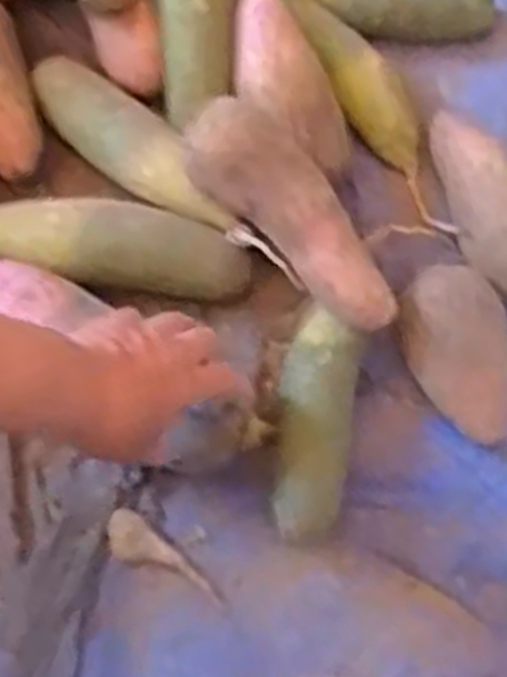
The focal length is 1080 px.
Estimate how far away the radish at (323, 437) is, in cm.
73.5
